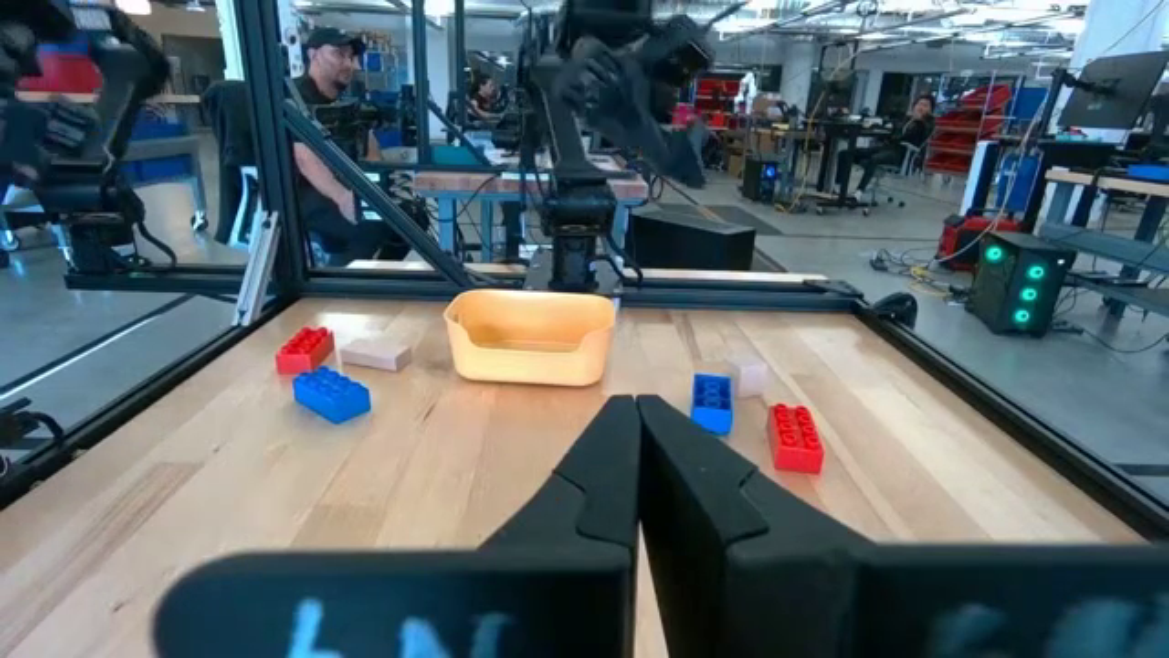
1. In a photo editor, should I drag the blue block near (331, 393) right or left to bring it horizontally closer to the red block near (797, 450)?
right
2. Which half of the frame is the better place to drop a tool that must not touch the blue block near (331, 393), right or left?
right
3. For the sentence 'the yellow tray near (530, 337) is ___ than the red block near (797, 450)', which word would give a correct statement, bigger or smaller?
bigger
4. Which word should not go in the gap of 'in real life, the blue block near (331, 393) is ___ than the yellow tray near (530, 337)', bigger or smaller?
bigger
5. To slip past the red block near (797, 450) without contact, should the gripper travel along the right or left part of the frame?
left
